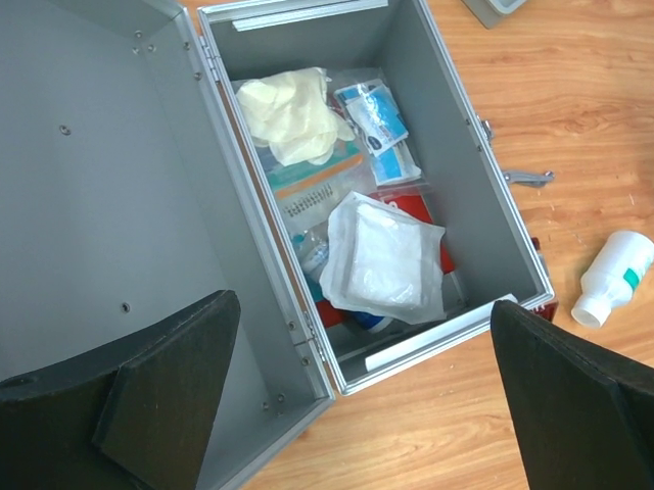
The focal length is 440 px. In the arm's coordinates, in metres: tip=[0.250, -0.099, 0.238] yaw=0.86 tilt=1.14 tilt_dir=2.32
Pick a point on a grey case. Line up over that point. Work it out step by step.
Grey case: at (102, 216)
Where the gripper would land: (317, 328)
Offset right in the picture ≈ -0.107 m
Offset up in the picture ≈ 0.043 m
Picture right, in the arm's axes = (cos(yaw), sin(yaw)) = (cos(0.86), sin(0.86)) = (0.652, 0.758)
Picture up, in the arm's axes = (-sin(yaw), cos(yaw)) = (-0.758, 0.652)
Move = offset right · picture right + offset up · picture up = -0.107 · (0.652, 0.758) + 0.043 · (-0.758, 0.652) = (-0.102, -0.053) m
New position = tip + move = (0.250, -0.099) + (-0.102, -0.053) = (0.148, -0.152) m
Distance to move = √((-0.102)² + (-0.053)²) = 0.115 m
Already lined up (within 0.02 m)? 0.115 ≥ 0.02, so no
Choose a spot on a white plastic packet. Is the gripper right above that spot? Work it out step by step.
White plastic packet: at (382, 275)
Where the gripper would land: (317, 328)
Offset right in the picture ≈ 0.054 m
Offset up in the picture ≈ 0.046 m
Picture right, in the arm's axes = (cos(yaw), sin(yaw)) = (cos(0.86), sin(0.86)) = (0.652, 0.758)
Picture up, in the arm's axes = (-sin(yaw), cos(yaw)) = (-0.758, 0.652)
Move = offset right · picture right + offset up · picture up = 0.054 · (0.652, 0.758) + 0.046 · (-0.758, 0.652) = (0.000, 0.071) m
New position = tip + move = (0.250, -0.099) + (0.000, 0.071) = (0.250, -0.028) m
Distance to move = √(0.000² + 0.071²) = 0.071 m
Lined up (within 0.02 m)? 0.071 ≥ 0.02, so no
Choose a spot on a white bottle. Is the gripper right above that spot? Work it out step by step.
White bottle: at (613, 275)
Where the gripper would land: (317, 328)
Offset right in the picture ≈ 0.283 m
Offset up in the picture ≈ 0.067 m
Picture right, in the arm's axes = (cos(yaw), sin(yaw)) = (cos(0.86), sin(0.86)) = (0.652, 0.758)
Picture up, in the arm's axes = (-sin(yaw), cos(yaw)) = (-0.758, 0.652)
Move = offset right · picture right + offset up · picture up = 0.283 · (0.652, 0.758) + 0.067 · (-0.758, 0.652) = (0.134, 0.258) m
New position = tip + move = (0.250, -0.099) + (0.134, 0.258) = (0.384, 0.159) m
Distance to move = √(0.134² + 0.258²) = 0.291 m
Lined up (within 0.02 m)? 0.291 ≥ 0.02, so no
